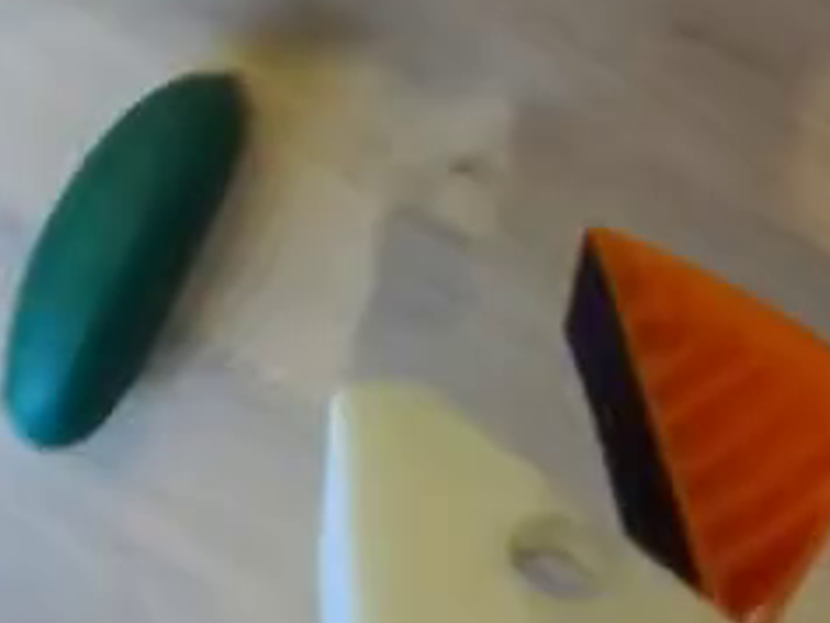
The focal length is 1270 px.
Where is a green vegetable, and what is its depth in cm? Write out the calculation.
Position in the image: (134, 211)
Edge pixels: (27, 436), (198, 75)
Apparent span = sqrt((198 - 27)^2 + (436 - 75)^2) = 399 px
Physical span: about 9.1 cm
Depth = focal length * physical span / apparent span = 1270 * 9.1 / 399 = 29.0 cm
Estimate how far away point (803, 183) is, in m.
0.293
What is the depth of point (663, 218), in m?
0.298
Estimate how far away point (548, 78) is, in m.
0.300
